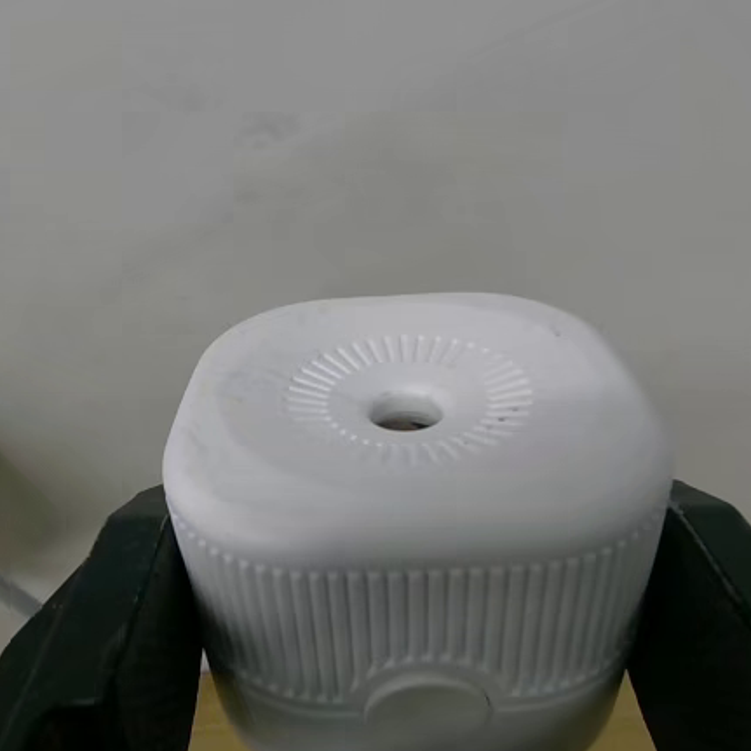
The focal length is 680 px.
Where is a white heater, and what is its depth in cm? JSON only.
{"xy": [415, 521], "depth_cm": 6.2}
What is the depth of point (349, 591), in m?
0.064
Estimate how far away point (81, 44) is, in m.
0.141
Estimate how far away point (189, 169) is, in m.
0.161
